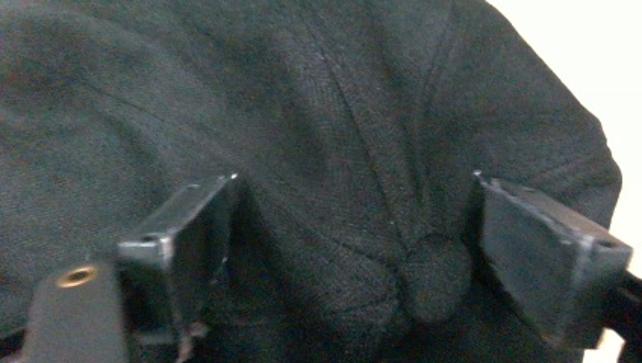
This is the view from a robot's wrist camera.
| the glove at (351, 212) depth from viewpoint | Not in the image. |
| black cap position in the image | (303, 114) |
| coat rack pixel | No coat rack in this image. |
